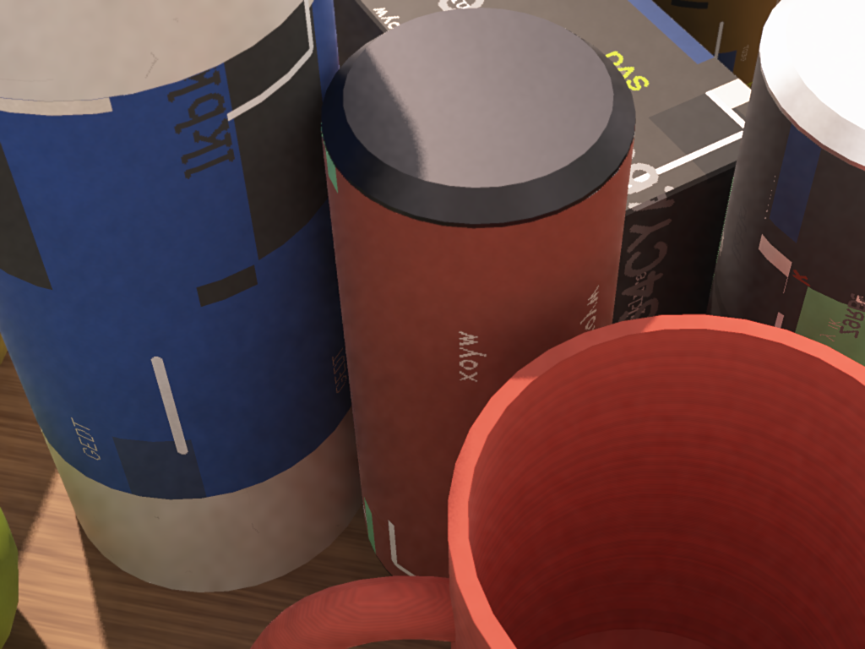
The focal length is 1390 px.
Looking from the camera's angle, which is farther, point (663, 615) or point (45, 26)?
point (663, 615)

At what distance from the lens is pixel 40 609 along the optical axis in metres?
0.322

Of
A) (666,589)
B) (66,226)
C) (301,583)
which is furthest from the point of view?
(301,583)

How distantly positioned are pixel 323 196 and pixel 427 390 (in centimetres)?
4.0

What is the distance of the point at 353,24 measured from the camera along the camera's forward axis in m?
0.359

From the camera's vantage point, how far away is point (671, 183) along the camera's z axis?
30.6 cm

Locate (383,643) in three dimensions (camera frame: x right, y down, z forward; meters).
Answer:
(-0.011, 0.072, 0.314)

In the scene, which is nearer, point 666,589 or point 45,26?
point 45,26

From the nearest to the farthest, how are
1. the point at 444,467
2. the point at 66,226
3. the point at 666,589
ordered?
the point at 66,226 < the point at 444,467 < the point at 666,589

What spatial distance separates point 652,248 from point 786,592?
0.274ft

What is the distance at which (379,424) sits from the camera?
0.898ft

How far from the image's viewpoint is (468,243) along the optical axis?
221mm

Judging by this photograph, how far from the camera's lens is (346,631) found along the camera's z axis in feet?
0.705

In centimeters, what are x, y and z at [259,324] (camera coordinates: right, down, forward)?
(-3.2, 0.0, 25.9)

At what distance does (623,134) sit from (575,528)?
8.4cm

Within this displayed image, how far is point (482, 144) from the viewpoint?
0.223 m

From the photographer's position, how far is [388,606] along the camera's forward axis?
214mm

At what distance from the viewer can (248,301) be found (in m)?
0.253

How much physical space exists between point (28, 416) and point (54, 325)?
0.369 feet

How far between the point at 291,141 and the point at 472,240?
0.039 metres

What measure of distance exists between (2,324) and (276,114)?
79 mm

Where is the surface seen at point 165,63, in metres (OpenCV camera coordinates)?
(-0.040, -0.039, 0.207)

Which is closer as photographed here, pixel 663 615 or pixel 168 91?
pixel 168 91
